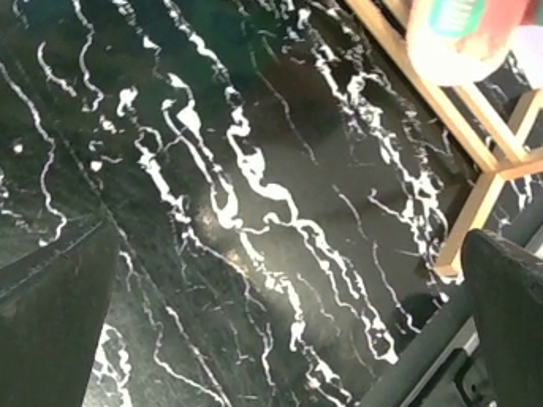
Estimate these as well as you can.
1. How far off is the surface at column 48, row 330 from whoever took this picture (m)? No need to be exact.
The distance between the lens and the surface at column 48, row 330 is 0.11 metres.
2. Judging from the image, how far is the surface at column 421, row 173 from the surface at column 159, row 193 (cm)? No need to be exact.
In the real scene, the surface at column 421, row 173 and the surface at column 159, row 193 are separated by 26 centimetres, point to point.
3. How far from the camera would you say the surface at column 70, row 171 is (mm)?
In this image, the depth of the surface at column 70, row 171 is roughly 401 millimetres.
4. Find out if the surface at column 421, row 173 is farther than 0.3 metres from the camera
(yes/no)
Yes.
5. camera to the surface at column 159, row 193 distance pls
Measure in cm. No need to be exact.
The camera sees the surface at column 159, row 193 at a depth of 43 centimetres.
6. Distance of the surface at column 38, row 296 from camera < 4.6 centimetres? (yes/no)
No.
